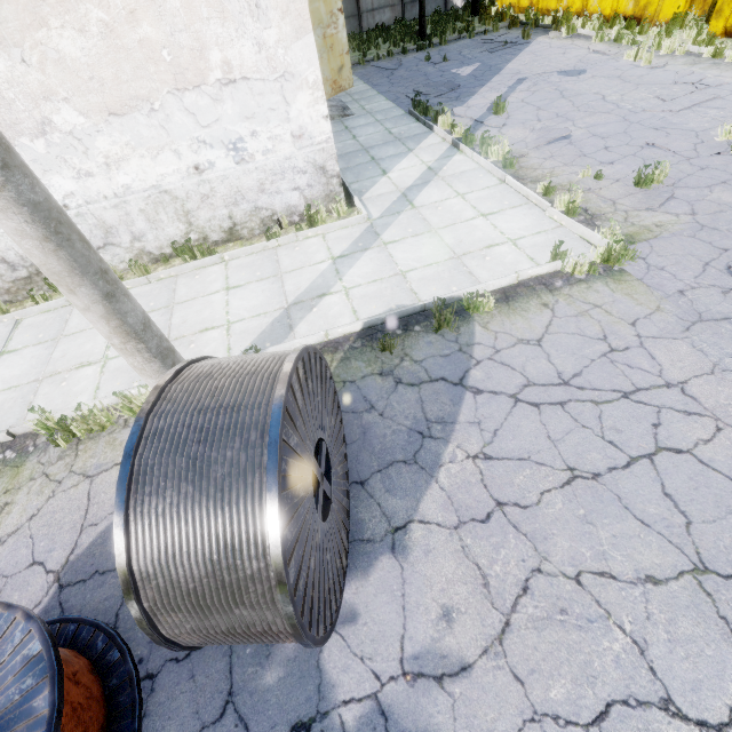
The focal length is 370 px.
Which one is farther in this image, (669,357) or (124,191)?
(124,191)

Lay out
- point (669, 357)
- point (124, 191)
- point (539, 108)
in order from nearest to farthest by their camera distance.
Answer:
1. point (669, 357)
2. point (124, 191)
3. point (539, 108)

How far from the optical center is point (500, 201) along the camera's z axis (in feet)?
23.8

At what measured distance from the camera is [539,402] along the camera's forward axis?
420 cm

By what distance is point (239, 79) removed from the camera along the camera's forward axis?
19.5 feet

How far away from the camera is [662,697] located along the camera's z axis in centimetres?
255

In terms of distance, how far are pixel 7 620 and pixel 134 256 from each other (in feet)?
21.8

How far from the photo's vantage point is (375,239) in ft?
23.0

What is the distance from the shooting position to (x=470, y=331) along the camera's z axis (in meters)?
5.09

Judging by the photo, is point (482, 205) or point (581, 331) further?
point (482, 205)

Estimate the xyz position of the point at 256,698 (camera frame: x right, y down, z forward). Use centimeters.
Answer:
(-85, 260, 286)

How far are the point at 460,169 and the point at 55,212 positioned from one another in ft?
26.2

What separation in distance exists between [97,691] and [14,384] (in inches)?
197

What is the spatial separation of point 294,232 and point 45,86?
13.7 feet

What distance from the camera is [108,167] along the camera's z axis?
6305 millimetres

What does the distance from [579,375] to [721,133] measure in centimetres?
787

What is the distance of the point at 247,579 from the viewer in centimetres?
189

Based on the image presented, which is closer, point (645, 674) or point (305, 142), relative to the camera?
point (645, 674)

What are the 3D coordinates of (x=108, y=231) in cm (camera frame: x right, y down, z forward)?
(-494, -257, 700)

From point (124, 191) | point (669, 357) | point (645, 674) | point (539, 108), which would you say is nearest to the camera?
point (645, 674)

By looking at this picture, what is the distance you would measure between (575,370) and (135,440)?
4509 millimetres

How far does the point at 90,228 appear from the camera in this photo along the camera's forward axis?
688 centimetres

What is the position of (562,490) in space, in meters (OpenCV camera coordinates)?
(1.90, 1.20, 3.54)
